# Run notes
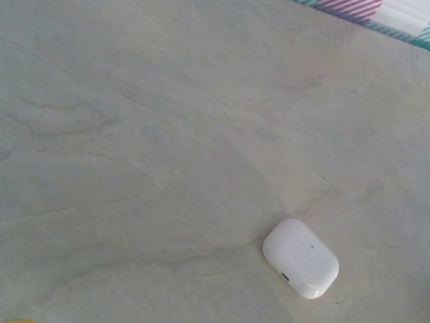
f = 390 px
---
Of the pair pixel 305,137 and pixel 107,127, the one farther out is pixel 305,137.
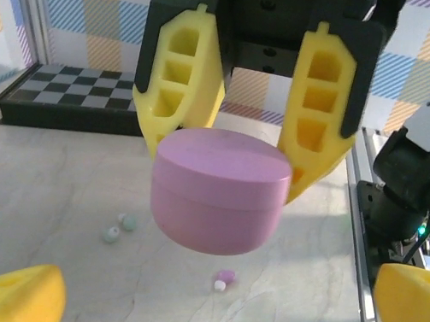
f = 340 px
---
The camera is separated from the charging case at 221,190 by 7.8 cm.
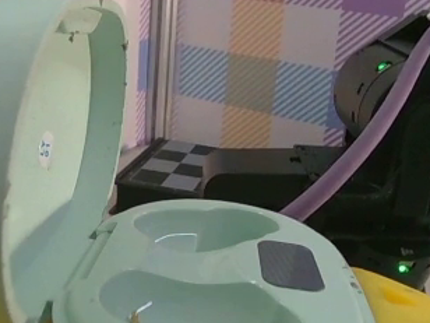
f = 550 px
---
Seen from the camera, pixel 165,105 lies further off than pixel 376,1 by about 20.2 cm.
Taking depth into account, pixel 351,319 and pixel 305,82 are 78.4 cm apart.
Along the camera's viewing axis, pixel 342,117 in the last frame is 29.3 cm out.
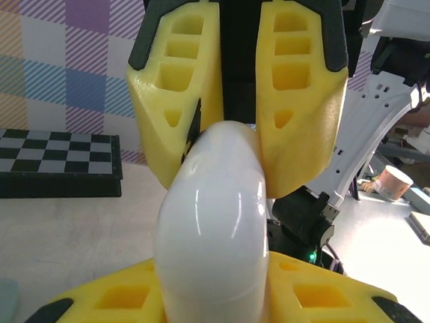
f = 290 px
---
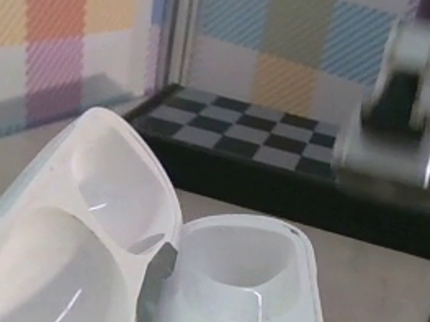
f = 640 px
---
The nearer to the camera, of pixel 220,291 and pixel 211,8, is pixel 220,291.
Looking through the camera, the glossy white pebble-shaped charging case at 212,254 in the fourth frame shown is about 5.4 cm away.
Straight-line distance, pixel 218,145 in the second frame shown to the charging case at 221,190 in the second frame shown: 2.4 cm.
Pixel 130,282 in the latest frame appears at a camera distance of 6.9 cm.
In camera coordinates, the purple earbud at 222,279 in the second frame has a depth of 37.6 cm.
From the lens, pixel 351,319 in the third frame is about 6.9 cm away.
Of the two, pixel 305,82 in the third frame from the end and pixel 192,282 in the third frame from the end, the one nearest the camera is pixel 192,282 in the third frame from the end.
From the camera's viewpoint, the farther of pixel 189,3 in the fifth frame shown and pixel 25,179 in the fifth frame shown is pixel 189,3 in the fifth frame shown.
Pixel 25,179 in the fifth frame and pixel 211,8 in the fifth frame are 83.6 cm apart.
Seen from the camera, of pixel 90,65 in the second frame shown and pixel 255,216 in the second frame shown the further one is pixel 90,65 in the second frame shown.
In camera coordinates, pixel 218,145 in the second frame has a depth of 10.0 cm.
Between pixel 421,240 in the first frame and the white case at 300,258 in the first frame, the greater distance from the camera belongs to pixel 421,240 in the first frame.
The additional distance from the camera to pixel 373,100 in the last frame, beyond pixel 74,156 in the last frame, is 16.0 cm.
